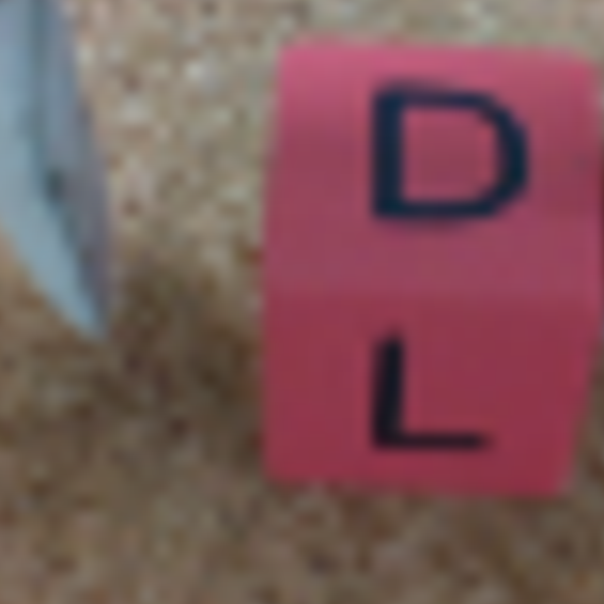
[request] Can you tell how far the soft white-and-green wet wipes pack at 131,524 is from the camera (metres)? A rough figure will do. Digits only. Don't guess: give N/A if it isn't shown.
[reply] N/A
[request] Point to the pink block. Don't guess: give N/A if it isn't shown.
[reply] 441,271
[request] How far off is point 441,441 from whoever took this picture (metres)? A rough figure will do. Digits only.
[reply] 0.17
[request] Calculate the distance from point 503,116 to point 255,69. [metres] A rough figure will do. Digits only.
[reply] 0.06
